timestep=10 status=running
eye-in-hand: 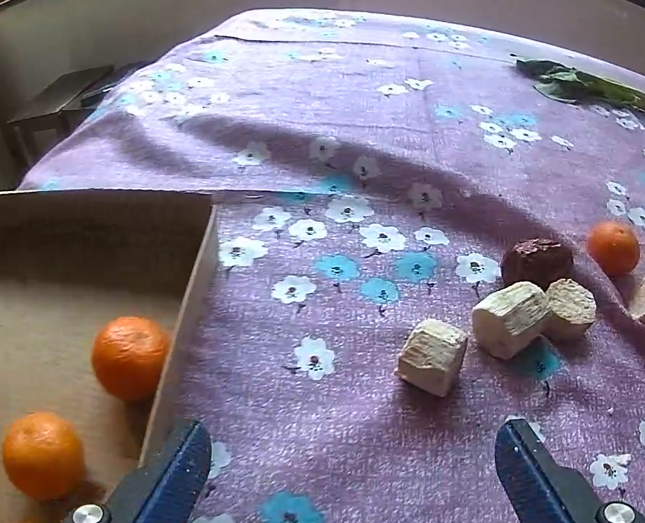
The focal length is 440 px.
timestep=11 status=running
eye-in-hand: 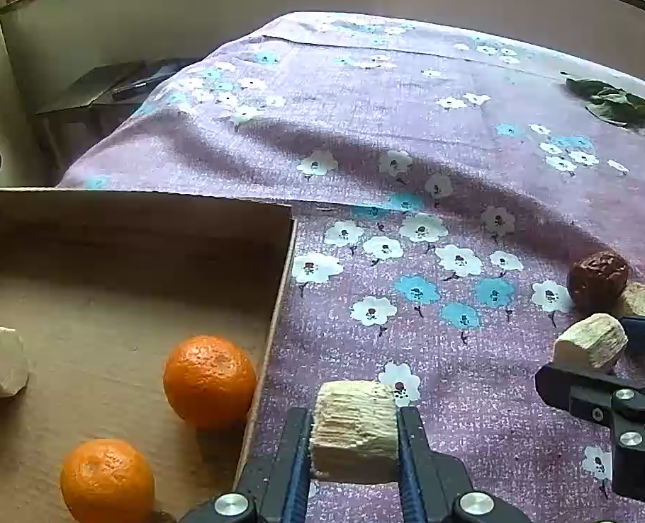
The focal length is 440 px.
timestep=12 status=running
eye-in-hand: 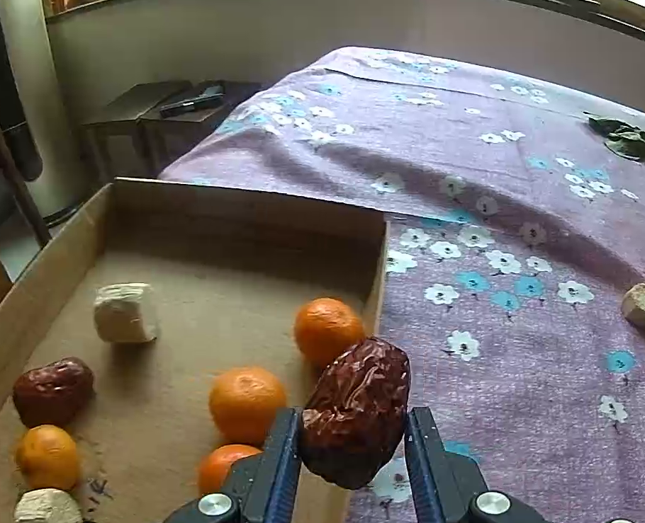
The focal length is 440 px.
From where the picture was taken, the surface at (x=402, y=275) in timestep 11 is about 22.6 cm away.
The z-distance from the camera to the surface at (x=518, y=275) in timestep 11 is 22.3 cm.
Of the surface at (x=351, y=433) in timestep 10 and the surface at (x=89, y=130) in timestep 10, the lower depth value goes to the surface at (x=351, y=433) in timestep 10.
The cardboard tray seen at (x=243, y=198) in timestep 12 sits 28.3 cm from the camera.
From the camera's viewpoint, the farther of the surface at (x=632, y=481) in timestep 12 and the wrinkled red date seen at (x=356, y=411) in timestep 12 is the surface at (x=632, y=481) in timestep 12.
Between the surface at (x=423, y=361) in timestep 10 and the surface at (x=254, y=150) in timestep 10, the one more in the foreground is the surface at (x=423, y=361) in timestep 10.
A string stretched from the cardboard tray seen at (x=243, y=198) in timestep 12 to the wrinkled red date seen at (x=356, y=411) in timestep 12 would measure 20.4 cm.
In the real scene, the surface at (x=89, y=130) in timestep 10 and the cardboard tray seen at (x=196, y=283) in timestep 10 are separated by 24.8 cm, point to point.
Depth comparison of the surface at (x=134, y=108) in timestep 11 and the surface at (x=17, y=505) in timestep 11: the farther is the surface at (x=134, y=108) in timestep 11.
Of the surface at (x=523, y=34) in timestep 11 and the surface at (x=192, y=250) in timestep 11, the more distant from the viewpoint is the surface at (x=523, y=34) in timestep 11.
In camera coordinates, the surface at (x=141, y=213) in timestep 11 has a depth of 21.6 cm.
